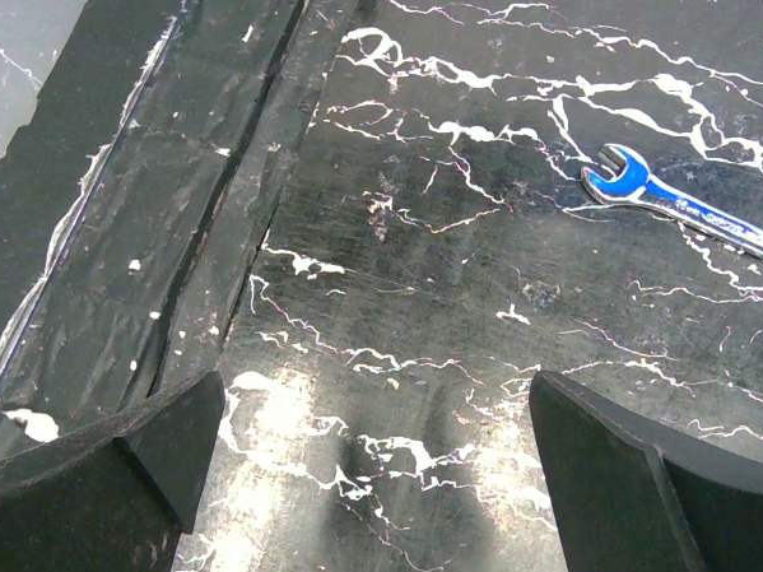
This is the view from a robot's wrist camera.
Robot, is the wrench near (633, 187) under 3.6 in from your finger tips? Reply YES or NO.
NO

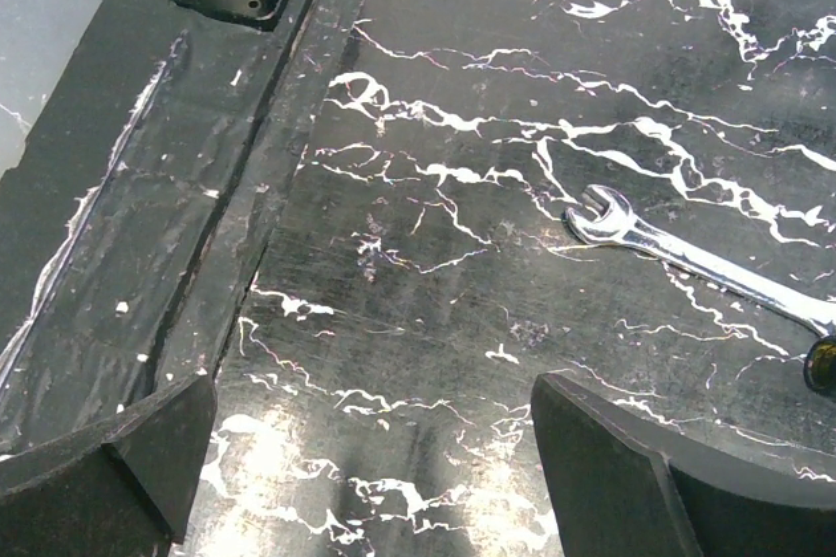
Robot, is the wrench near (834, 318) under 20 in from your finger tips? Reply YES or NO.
YES

